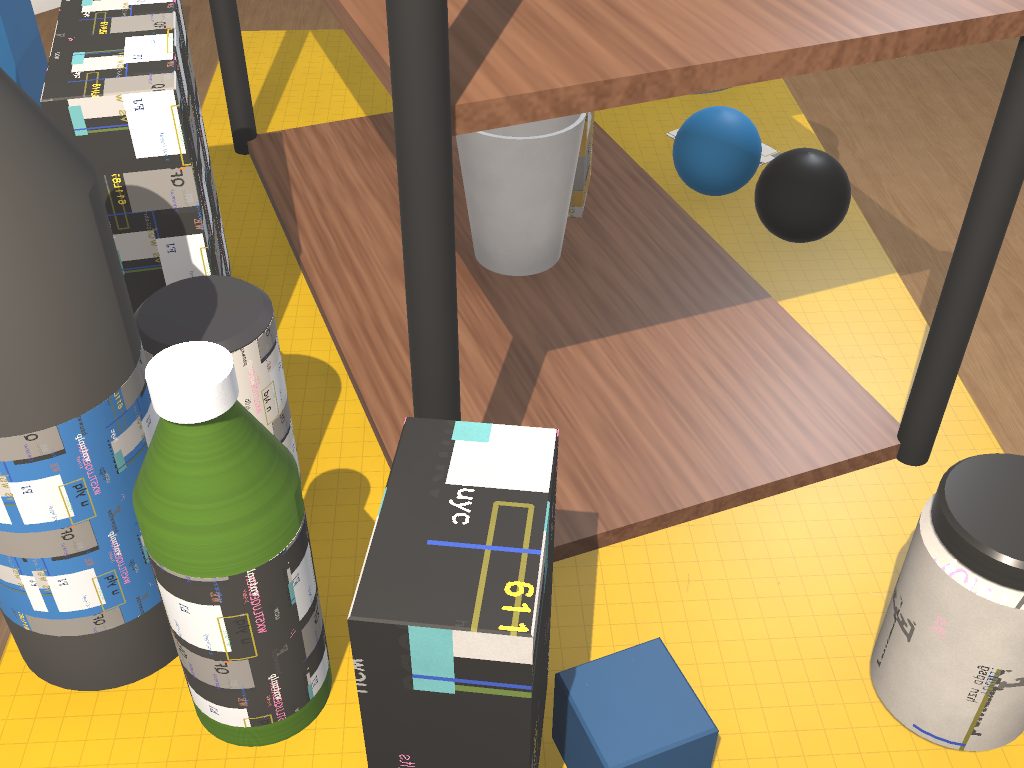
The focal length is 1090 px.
<question>Let me know the depth of the box @ (458,598). I need it in inches. Number only.</question>
<answer>13.4</answer>
<question>Of the ball @ (802,195) and point (131,189), which has the smaller depth?</question>
<answer>point (131,189)</answer>
<question>Please report the distance between the lens and point (461,342). I need it in inches. Number only.</question>
<answer>26.8</answer>
<question>Which of the cup @ (520,191) and point (245,628) is at the front, depth-wise?</question>
<answer>point (245,628)</answer>
